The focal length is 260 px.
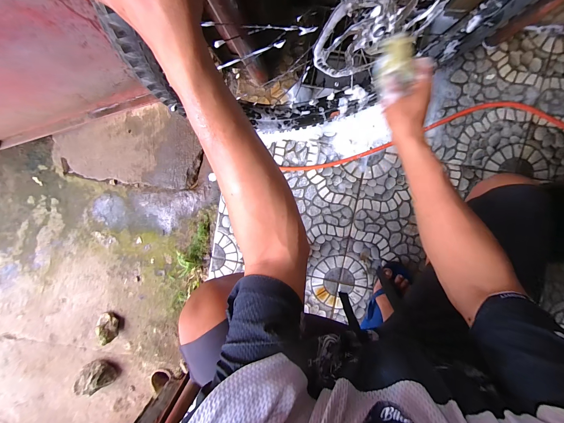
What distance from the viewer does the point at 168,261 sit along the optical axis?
2.766ft

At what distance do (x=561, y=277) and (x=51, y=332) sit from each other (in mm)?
1622

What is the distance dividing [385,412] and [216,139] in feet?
0.948

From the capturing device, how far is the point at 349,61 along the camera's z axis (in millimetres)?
434

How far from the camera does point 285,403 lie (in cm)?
23.7

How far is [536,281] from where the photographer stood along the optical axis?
0.457 m

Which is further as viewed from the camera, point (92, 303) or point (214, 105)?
point (92, 303)

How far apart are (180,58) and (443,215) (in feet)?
1.225

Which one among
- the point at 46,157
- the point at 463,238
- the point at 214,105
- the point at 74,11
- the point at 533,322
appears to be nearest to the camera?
the point at 214,105

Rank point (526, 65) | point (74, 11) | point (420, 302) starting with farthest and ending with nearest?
point (526, 65)
point (420, 302)
point (74, 11)

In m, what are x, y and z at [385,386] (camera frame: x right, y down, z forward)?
(0.105, 0.177, 0.264)

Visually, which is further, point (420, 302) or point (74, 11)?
point (420, 302)

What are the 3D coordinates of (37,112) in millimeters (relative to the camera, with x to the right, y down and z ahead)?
(-627, -255, 672)

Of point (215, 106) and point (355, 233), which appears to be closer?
point (215, 106)

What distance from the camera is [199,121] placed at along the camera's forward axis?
9.30 inches

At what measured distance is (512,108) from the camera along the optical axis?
2.274ft

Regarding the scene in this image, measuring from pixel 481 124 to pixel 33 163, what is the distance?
133.0cm

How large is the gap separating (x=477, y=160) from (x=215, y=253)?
79.0 centimetres

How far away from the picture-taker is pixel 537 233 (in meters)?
0.454

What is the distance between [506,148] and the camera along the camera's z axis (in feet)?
2.310

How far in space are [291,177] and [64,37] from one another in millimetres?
543

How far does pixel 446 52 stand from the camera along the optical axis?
0.564 m

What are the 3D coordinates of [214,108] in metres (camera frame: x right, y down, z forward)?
(-0.060, -0.091, 0.230)
